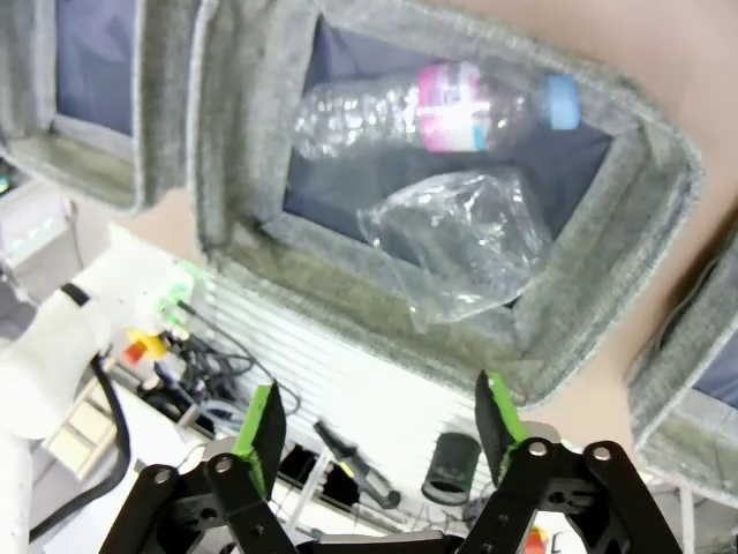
Input: Compared with pixel 13,426, is pixel 73,434 closer to the camera? Reply YES or NO.
Output: NO
Input: Depth of pixel 100,418 from the viewer (cm)? No need to be exact.
Output: 266
Input: Is pixel 521,485 less than 16 cm from the camera? Reply YES or NO.
Output: YES
Input: For this image, determine the depth of pixel 437,320. Use cm. No need to be exact.
Output: 34
